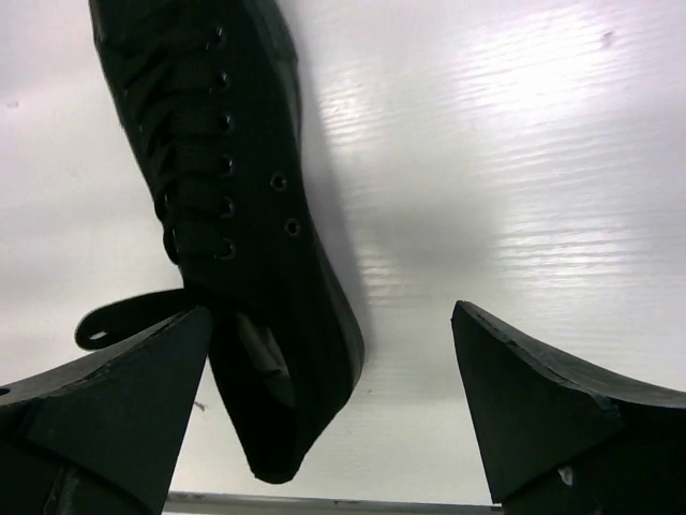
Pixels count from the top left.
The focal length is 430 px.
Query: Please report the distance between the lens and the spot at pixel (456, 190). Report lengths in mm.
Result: Maybe 201 millimetres.
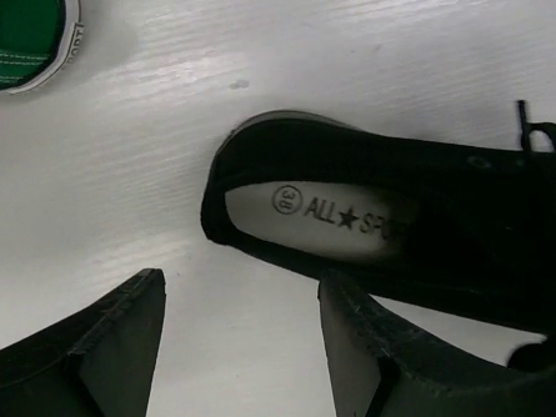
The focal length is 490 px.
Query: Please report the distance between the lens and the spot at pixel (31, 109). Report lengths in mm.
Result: Maybe 220 millimetres.
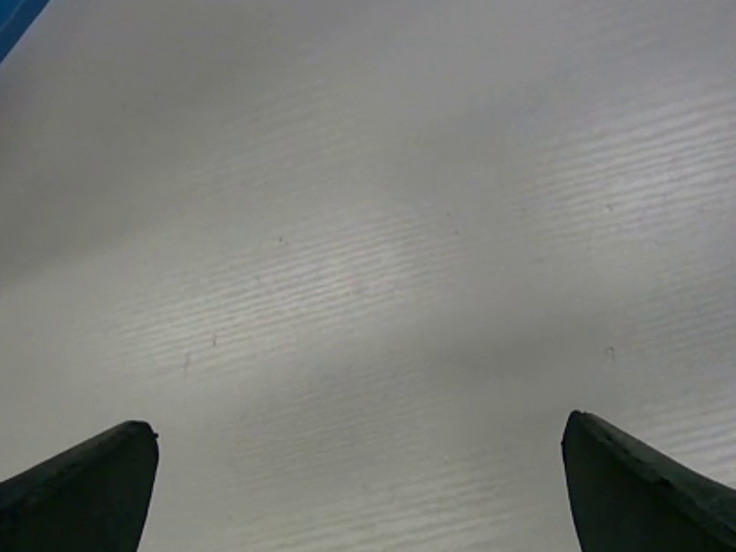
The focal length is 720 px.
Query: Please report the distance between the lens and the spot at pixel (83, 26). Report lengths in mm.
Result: Maybe 321 millimetres.
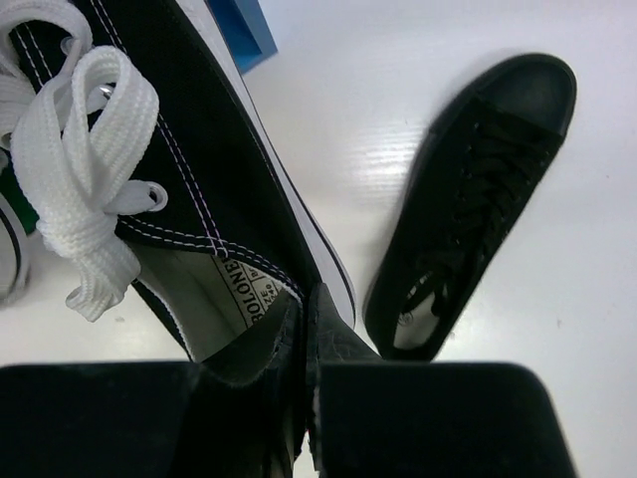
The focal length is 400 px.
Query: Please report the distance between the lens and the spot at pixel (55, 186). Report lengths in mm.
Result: Maybe 101 millimetres.
